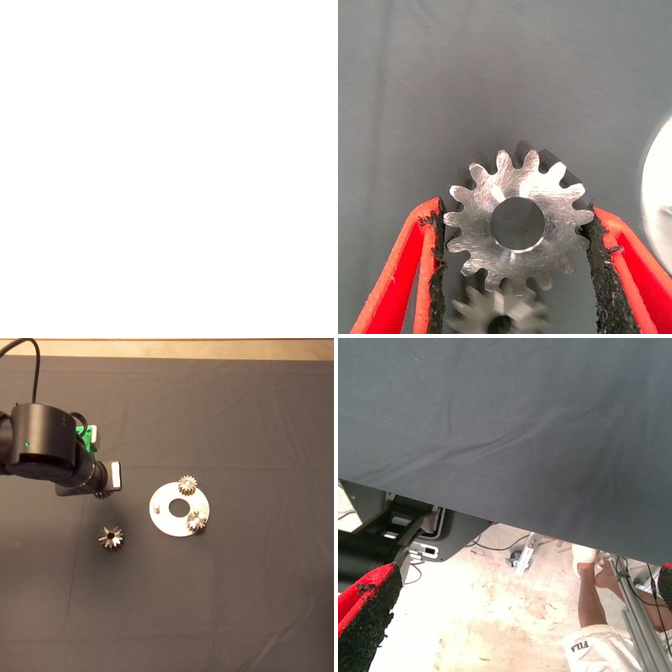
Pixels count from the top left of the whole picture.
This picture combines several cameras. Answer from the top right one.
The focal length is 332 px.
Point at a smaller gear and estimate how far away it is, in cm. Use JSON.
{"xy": [516, 222], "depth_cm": 8.9}
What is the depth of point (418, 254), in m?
0.080
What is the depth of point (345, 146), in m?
0.186
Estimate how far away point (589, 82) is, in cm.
19.1
